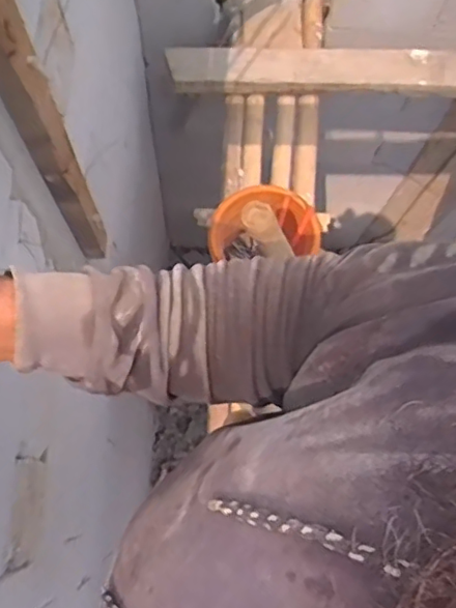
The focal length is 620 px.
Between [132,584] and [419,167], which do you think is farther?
[419,167]

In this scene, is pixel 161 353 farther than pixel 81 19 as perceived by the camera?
No

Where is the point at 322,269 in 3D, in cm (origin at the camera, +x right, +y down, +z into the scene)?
(6.7, -2.4, 44.0)

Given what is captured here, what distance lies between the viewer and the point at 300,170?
179.8cm

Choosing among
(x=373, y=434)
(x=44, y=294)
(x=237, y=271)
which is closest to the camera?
(x=373, y=434)

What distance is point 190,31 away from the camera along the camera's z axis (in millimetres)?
1956

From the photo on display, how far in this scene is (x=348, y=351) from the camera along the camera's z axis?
36.0 centimetres

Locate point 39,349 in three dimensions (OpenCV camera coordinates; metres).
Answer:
(-0.121, 0.029, 0.392)

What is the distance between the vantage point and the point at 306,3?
1.844m

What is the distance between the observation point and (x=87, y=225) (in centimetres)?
112.7

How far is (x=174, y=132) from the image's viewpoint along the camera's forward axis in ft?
8.098

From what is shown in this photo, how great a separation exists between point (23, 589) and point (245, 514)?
0.875 m

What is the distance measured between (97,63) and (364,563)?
6.812 ft

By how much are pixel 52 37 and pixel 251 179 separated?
33.06 inches

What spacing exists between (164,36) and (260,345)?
70.66 inches

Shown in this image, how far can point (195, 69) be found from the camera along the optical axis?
1.743 metres

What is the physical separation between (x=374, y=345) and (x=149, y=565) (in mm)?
199

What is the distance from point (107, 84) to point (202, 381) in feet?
6.273

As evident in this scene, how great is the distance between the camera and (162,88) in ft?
7.293

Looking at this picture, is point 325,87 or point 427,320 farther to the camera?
point 325,87

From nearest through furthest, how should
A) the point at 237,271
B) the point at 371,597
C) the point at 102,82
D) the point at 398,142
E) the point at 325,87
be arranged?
the point at 371,597, the point at 237,271, the point at 325,87, the point at 102,82, the point at 398,142

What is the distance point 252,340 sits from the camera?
0.433 metres

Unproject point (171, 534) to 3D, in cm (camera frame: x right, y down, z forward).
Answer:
(-3.6, 14.4, 38.9)
